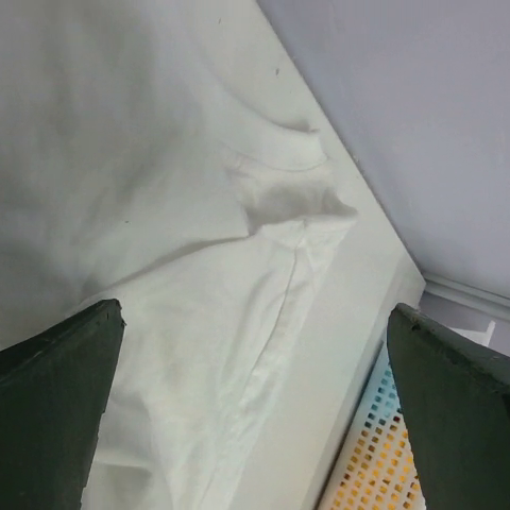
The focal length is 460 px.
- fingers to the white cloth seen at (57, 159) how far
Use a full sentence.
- Distance from the claw tips to the white cloth seen at (57, 159) is estimated at 7.4 cm.
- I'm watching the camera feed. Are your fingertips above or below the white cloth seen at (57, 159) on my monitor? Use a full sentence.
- In the image, the fingertips are below the white cloth seen at (57, 159).
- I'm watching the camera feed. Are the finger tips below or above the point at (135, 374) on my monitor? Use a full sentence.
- In the image, the finger tips are above the point at (135, 374).
